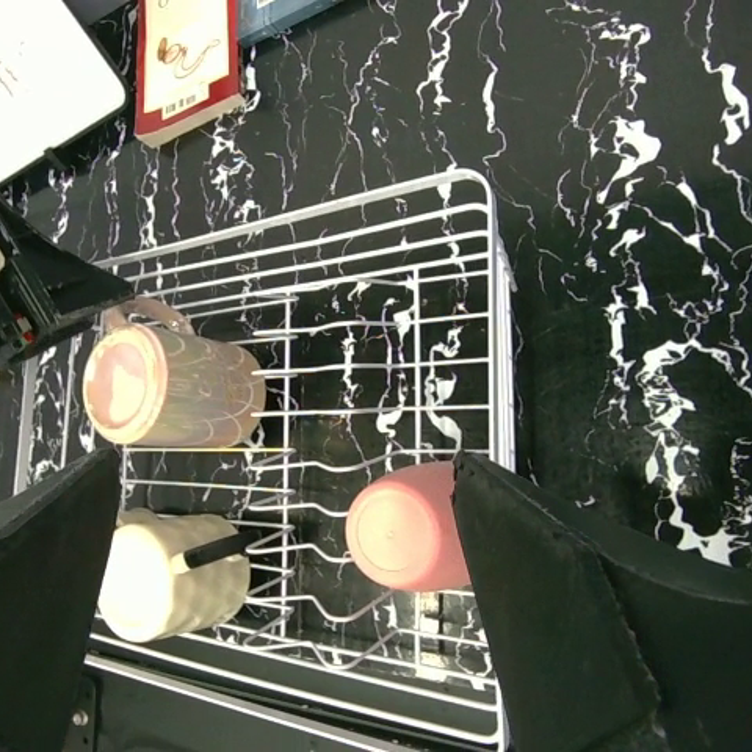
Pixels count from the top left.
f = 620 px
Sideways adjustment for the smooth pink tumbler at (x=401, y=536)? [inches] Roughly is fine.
About 2 in to the right, I think.

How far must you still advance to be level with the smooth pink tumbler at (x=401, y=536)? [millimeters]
Close to 56 mm.

